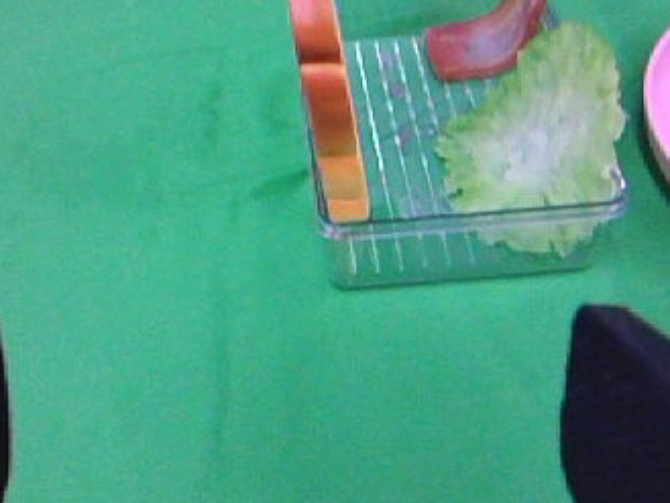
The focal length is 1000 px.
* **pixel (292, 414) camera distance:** 42.8 centimetres.
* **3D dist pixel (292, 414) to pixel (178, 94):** 20.3 centimetres.
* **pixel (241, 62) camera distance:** 56.0 centimetres.
